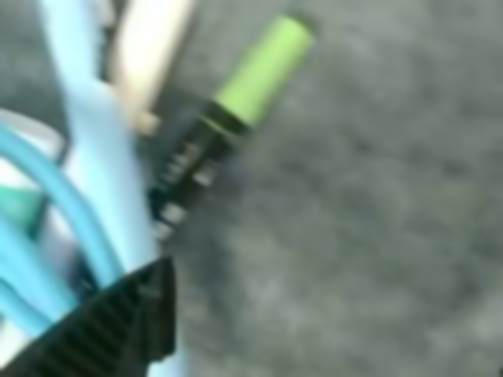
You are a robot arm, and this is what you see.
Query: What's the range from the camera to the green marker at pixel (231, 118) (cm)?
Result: 14.8
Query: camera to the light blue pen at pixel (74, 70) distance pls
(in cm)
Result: 13.4
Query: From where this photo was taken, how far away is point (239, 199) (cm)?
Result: 15.8
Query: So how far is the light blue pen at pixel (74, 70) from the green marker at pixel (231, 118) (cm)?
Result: 3.7
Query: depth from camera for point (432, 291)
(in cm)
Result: 16.6
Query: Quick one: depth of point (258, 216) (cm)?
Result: 15.9
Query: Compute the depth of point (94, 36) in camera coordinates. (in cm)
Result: 13.6
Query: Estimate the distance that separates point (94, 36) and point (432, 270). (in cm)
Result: 10.0
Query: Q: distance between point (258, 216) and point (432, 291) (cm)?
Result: 4.9
